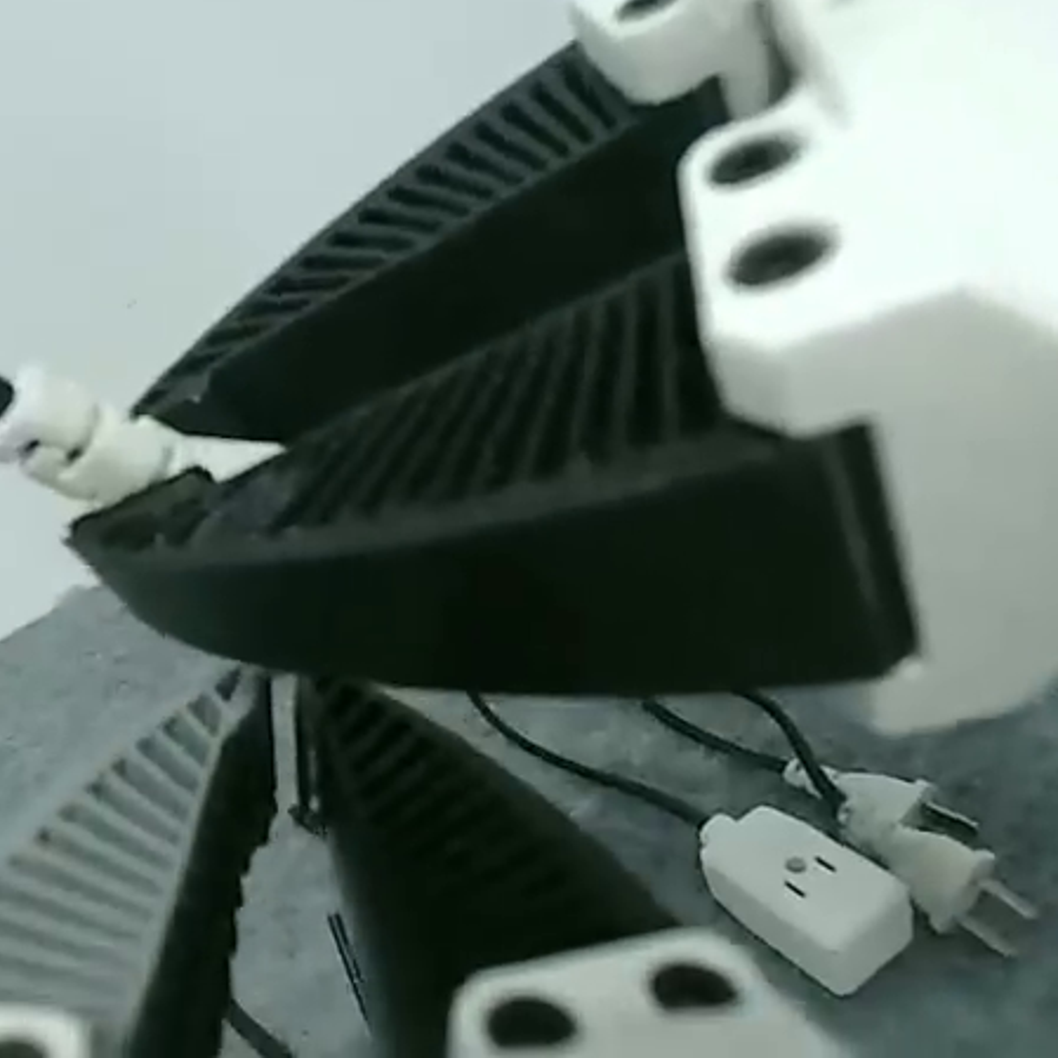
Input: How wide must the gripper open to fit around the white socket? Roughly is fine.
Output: 3 centimeters.
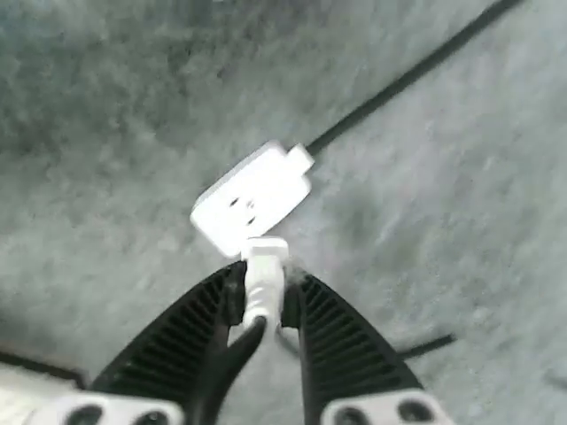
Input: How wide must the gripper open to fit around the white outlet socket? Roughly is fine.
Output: 3 centimeters.
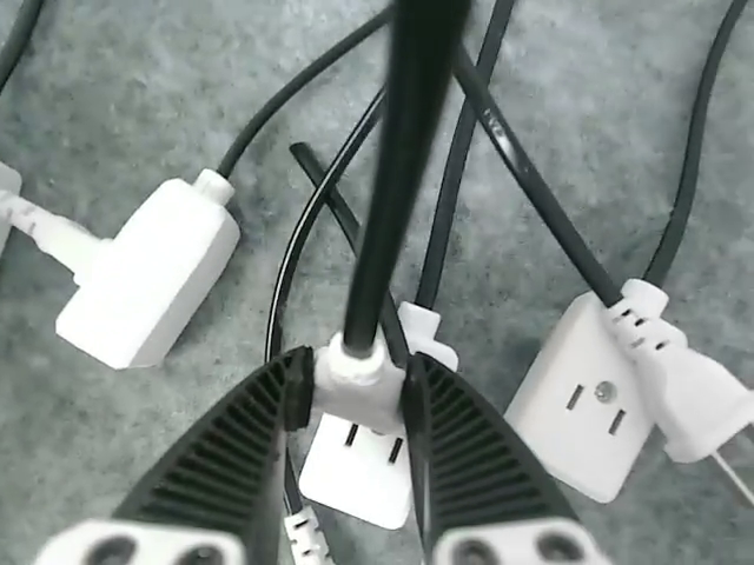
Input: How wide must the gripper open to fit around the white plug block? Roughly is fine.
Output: 3 centimeters.
